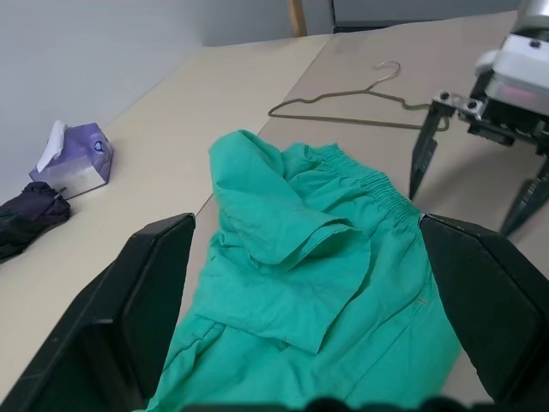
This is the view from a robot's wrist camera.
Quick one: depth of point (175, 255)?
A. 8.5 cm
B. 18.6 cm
A
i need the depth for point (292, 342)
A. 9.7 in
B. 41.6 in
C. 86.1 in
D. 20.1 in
A
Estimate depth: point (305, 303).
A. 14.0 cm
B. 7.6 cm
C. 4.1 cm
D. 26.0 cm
D
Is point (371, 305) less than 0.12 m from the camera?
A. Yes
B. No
B
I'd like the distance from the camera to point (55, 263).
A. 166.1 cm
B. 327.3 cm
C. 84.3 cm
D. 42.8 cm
D
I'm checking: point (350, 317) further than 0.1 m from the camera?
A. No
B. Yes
B
